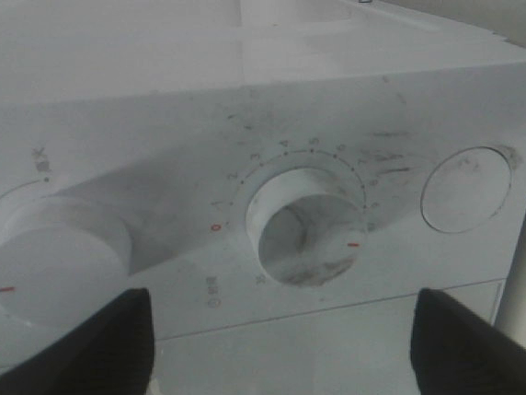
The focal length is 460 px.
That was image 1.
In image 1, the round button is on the right.
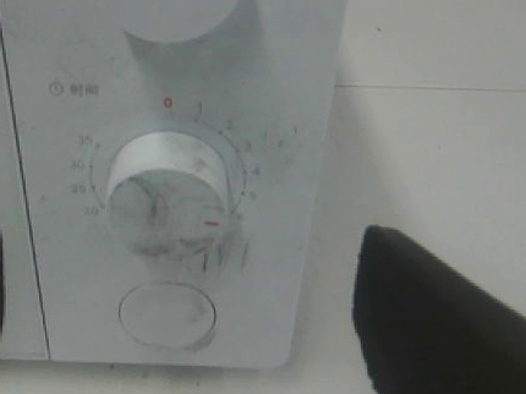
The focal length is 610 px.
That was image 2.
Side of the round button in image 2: left.
